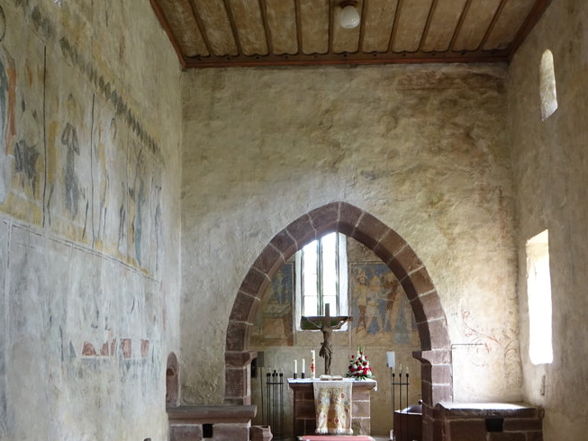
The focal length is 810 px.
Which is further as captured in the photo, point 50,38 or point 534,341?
point 534,341

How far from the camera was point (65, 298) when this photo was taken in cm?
541

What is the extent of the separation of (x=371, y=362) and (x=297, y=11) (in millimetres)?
11732

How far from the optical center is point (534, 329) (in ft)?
32.6

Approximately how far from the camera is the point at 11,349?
4.45 meters

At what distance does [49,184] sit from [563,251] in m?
5.58

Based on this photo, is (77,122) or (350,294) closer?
(77,122)

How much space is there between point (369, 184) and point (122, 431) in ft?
16.7

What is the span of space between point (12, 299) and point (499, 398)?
744 centimetres

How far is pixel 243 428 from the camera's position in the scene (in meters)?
9.37

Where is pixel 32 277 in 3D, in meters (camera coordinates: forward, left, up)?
(4.80, 1.58, -0.35)

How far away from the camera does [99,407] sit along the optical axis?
6.21 m

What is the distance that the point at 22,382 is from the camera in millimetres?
4609

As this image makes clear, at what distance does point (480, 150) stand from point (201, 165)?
366cm

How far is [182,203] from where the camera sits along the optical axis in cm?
1066

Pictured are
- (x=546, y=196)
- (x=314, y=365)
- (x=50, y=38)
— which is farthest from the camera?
(x=314, y=365)

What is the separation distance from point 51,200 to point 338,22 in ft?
17.6

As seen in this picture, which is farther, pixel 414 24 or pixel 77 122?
pixel 414 24

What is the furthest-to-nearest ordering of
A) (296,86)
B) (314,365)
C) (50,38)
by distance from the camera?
(314,365)
(296,86)
(50,38)

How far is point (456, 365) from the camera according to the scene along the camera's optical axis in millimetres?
10405

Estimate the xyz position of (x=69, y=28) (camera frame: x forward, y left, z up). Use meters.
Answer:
(5.81, 1.61, 1.38)

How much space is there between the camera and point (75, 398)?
558 cm

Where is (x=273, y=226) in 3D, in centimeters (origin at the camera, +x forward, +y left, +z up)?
(1066, 28, -8)
